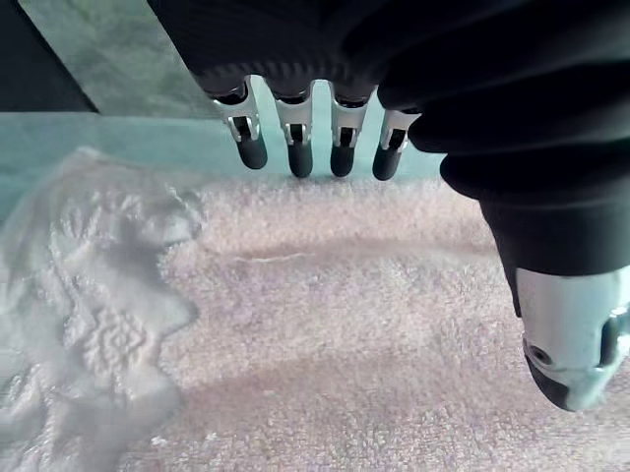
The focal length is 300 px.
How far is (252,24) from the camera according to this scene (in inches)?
2.52

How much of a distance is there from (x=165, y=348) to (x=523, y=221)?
0.483 ft

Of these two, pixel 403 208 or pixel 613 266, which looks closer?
pixel 613 266

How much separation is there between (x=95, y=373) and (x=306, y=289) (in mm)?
101

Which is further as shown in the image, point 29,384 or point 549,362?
point 29,384

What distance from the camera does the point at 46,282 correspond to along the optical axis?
0.143 metres

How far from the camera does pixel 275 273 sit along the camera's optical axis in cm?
15.3

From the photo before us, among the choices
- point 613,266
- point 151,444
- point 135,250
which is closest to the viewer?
point 613,266

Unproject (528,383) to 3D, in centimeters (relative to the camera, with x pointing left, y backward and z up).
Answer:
(-10.4, -15.2, -7.0)

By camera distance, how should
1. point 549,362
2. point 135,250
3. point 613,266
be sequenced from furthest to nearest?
1. point 135,250
2. point 549,362
3. point 613,266

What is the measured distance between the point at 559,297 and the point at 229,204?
0.142 m

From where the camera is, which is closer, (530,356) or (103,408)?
(530,356)

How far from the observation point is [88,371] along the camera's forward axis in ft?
0.437

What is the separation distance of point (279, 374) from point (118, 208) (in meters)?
0.118

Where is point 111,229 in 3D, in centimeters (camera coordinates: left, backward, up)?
(10.8, -15.3, 0.8)

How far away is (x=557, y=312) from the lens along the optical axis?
0.238ft

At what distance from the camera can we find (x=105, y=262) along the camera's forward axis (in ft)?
0.489

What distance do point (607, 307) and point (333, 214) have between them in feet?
0.390

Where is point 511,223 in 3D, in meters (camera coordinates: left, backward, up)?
(-0.042, -0.067, 0.005)

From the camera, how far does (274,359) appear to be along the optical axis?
14.0 cm

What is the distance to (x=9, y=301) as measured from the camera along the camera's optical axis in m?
0.139

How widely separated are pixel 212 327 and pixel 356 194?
0.341ft

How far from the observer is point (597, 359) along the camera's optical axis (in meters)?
0.075
